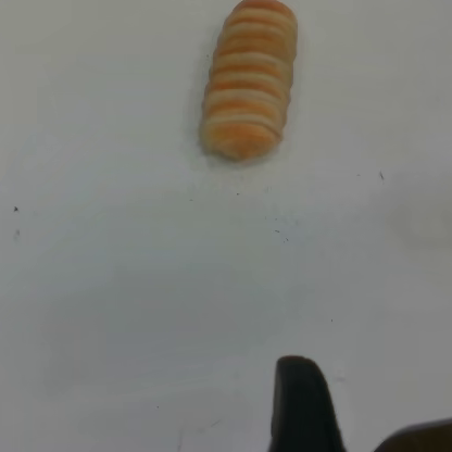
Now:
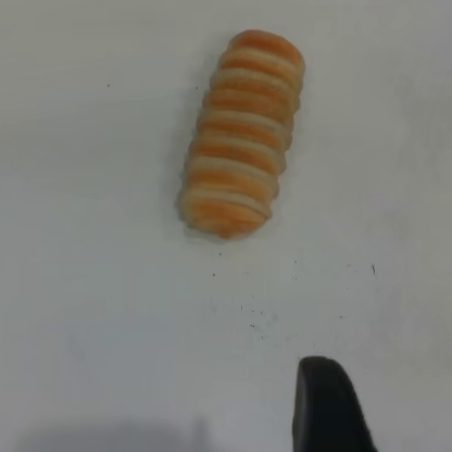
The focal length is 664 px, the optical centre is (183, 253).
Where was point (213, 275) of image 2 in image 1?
[237, 194]
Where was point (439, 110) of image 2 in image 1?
[421, 50]
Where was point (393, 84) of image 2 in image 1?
[378, 35]
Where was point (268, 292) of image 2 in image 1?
[288, 204]
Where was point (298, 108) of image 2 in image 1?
[296, 54]
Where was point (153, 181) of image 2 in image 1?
[177, 127]
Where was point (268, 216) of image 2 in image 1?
[280, 138]
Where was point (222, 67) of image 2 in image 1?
[226, 27]
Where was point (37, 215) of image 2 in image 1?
[79, 162]
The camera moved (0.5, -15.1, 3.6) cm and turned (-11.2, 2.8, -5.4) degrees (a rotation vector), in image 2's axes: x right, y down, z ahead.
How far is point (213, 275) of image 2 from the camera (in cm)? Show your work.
Same point in image 1: (237, 194)
Lens distortion: small
Without the rotation = (237, 194) rotated by (11.2, -2.8, 5.4) degrees = (218, 64)
Shift in y = 64 - 275 = -211 px
Pixels from centre = 64 - 253 = -189 px
Depth = (focal length * move down - pixels from centre * move ahead) / shift = (664 * (-15.1) - (-189) * 3.6) / (-211) = (-10026.4 - (-680.4)) / (-211) = -9346 / (-211) = 44.3 cm
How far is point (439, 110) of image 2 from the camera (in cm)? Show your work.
Same point in image 1: (421, 50)
Lens distortion: small
Without the rotation = (421, 50) rotated by (11.2, -2.8, 5.4) degrees = (428, -73)
Shift in y = -73 - 110 = -183 px
Pixels from centre = -73 - 253 = -326 px
Depth = (focal length * move down - pixels from centre * move ahead) / shift = (664 * (-15.1) - (-326) * 3.6) / (-183) = (-10026.4 - (-1173.6)) / (-183) = -8852.8 / (-183) = 48.4 cm
